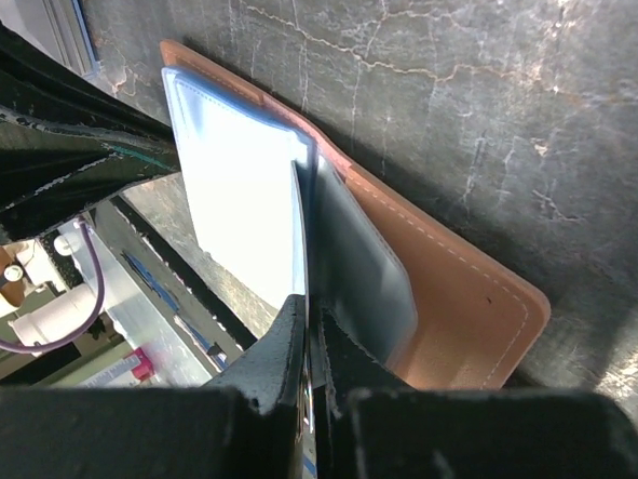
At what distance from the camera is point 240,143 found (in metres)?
0.158

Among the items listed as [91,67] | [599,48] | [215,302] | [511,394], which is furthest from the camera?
[215,302]

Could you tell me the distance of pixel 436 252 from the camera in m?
0.113

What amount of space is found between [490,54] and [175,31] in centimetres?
12.7

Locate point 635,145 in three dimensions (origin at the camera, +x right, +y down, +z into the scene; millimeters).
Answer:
(51, -15, 75)

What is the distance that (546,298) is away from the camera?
101 mm

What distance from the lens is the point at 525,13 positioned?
0.078m

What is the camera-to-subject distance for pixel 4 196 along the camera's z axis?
16.8cm

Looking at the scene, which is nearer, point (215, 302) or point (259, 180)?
point (259, 180)

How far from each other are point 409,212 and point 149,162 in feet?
0.426

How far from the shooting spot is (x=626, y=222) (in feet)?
0.268

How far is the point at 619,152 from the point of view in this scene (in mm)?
77

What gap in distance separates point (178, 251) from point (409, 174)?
0.771ft

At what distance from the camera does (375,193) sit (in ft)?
0.400

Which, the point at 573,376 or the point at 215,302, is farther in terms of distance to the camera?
the point at 215,302

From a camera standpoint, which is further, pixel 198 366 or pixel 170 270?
pixel 198 366

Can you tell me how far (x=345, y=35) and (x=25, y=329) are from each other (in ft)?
3.378

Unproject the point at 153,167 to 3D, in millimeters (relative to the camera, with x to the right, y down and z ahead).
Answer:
(-73, -32, 204)

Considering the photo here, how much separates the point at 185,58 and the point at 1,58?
0.057 metres

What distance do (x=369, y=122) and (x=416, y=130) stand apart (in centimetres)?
1.5

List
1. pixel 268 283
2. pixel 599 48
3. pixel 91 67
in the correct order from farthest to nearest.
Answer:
pixel 91 67 > pixel 268 283 > pixel 599 48

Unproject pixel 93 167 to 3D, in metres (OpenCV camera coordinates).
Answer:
(-0.092, -0.029, 0.188)

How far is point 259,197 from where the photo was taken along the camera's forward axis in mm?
166
